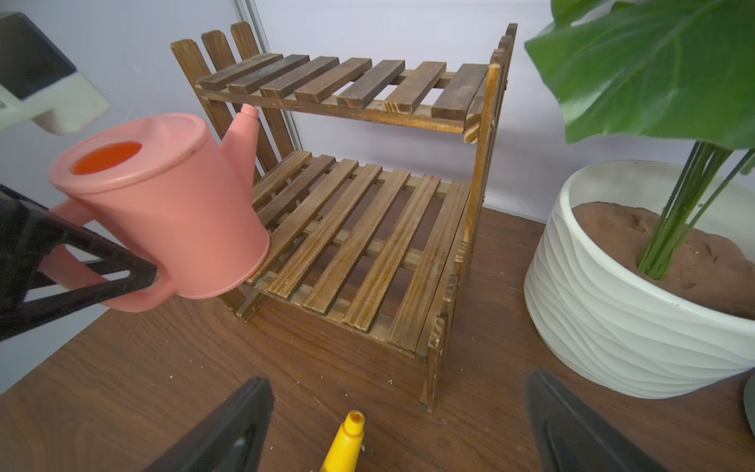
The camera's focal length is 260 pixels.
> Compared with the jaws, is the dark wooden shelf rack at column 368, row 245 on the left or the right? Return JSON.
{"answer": "left"}
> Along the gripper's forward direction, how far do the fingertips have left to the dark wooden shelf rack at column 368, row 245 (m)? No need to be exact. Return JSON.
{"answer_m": 0.18}
